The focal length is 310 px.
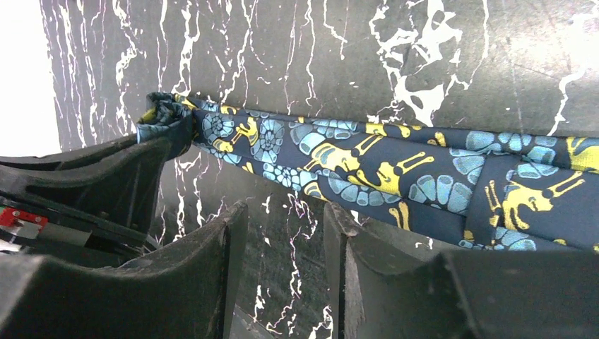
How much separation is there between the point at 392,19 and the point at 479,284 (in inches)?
6.93

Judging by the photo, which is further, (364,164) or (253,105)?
(253,105)

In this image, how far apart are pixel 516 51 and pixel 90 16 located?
0.463m

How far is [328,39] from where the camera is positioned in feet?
0.653

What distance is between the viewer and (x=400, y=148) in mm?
172

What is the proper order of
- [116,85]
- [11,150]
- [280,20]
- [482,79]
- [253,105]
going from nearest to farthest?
1. [482,79]
2. [280,20]
3. [253,105]
4. [116,85]
5. [11,150]

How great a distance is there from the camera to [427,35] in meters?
0.164

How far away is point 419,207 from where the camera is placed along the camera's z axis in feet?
0.575

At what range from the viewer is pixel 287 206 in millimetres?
251

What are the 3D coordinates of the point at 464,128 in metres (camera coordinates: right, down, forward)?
(0.088, -0.024, 0.163)

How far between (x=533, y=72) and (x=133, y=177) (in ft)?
0.789

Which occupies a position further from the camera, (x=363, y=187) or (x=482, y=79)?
(x=363, y=187)

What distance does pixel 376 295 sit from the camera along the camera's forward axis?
56 mm

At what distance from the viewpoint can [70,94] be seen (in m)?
0.477

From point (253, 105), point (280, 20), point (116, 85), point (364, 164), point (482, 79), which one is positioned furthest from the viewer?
point (116, 85)

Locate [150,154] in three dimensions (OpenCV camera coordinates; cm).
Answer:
(-11.0, -1.3, 22.4)

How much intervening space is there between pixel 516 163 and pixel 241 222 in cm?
12.9

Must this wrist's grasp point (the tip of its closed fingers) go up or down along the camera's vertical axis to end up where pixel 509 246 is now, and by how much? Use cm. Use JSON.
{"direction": "down", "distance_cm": 1.9}

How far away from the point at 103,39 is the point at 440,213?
0.428 metres

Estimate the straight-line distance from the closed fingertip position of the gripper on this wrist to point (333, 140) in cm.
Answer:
6.7

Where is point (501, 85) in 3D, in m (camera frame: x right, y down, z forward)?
(0.099, -0.043, 0.149)

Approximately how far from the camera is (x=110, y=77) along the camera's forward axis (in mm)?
386

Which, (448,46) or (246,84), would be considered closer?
(448,46)

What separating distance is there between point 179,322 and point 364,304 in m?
0.040

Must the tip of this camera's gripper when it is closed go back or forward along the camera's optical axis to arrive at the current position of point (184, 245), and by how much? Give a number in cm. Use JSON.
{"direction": "back", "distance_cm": 5.9}

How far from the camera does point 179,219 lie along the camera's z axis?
35.6 centimetres

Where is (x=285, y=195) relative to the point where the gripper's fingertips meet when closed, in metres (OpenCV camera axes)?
(-0.004, 0.001, 0.100)
